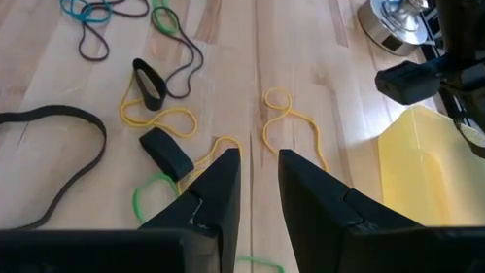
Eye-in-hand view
**Question:** To put the yellow bin near x=442, y=183 where the black strip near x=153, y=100 is, should it go right or left in the photo?
**Answer:** left

**Question:** When the black strip is moved to the yellow bin near x=442, y=183, is the motion up or down in the image?
**Answer:** down

**Question:** Does forward motion of 0.5 meters put the gripper's fingertips on the near side of the point level with the yellow bin near x=442, y=183? Reply YES or NO.
**Answer:** NO

**Question:** Would the fingertips stop short of being level with the black strip if the gripper moved 0.09 meters the way it points? Reply YES or NO.
**Answer:** YES

